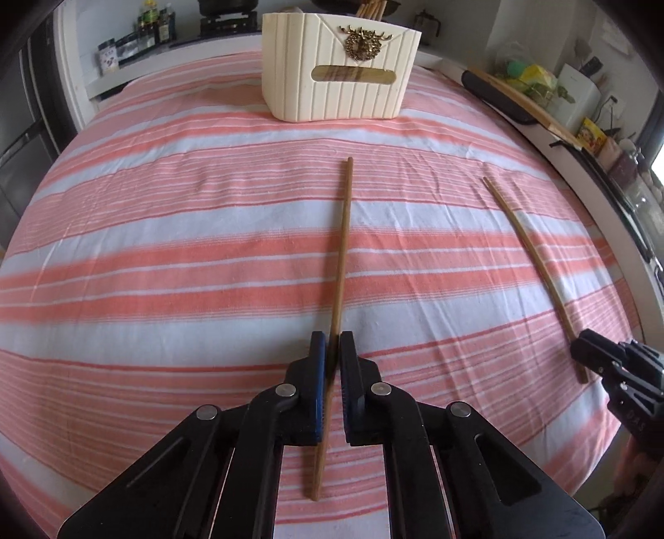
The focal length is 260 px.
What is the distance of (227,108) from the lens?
0.246 meters

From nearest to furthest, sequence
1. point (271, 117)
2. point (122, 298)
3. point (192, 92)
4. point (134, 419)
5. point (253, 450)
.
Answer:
point (253, 450), point (134, 419), point (122, 298), point (271, 117), point (192, 92)

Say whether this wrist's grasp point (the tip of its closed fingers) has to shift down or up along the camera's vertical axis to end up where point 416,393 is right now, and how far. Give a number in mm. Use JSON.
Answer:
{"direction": "down", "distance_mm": 27}

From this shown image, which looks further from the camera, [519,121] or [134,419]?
[519,121]

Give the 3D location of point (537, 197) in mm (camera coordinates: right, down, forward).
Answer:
(275, -102, 245)

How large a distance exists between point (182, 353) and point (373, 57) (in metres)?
0.298

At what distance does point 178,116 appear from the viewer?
0.233 m

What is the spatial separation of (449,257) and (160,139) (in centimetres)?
30.5

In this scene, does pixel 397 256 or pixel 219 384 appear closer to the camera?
pixel 219 384

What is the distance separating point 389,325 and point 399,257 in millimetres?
47

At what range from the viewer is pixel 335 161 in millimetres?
204

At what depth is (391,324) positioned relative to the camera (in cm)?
13.5

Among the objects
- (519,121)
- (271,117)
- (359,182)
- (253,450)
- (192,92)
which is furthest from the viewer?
(519,121)

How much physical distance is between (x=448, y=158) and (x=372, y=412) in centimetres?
26.6

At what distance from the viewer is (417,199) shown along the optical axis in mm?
193

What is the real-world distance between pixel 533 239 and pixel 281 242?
0.776 feet

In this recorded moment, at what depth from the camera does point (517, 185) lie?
24.3 centimetres

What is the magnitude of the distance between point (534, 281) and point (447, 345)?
0.396 ft

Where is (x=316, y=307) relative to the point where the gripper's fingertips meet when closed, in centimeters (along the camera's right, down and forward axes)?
(-0.7, -1.7, 0.6)

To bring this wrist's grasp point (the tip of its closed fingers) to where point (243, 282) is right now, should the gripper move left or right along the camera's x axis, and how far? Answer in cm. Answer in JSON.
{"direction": "left", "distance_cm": 4.8}

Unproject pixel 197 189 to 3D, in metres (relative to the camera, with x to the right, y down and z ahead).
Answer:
(-0.103, -0.066, 0.173)

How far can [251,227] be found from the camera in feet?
0.521

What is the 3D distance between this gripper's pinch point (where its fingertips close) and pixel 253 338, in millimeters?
39

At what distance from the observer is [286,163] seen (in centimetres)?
19.5

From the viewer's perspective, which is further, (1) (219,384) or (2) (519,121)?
(2) (519,121)

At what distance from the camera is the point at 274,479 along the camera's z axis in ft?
0.149

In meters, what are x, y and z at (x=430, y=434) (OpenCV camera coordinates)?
(0.030, 0.048, 0.062)
